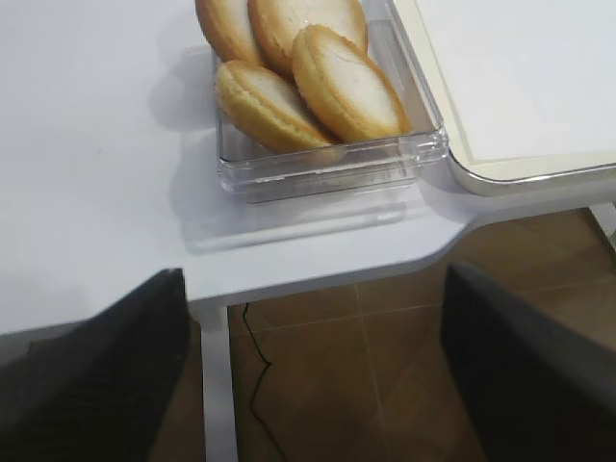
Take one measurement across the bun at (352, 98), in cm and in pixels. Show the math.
Physical size ≈ 8.4 cm
Opposite edges: (301, 31), (383, 138)
Size in the image = √((383 − 301)² + (138 − 31)²) = 135 px
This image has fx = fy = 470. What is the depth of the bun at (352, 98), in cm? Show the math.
Distance from the camera = focal length × physical size ÷ size in the image = 470 × 8.4 ÷ 135 = 29.2 cm
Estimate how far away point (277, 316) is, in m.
1.20
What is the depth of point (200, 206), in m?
0.32
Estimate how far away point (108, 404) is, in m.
0.08
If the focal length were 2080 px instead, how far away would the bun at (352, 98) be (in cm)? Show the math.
Distance from the camera = focal length × physical size ÷ size in the image = 2080 × 8.4 ÷ 135 = 129.4 cm
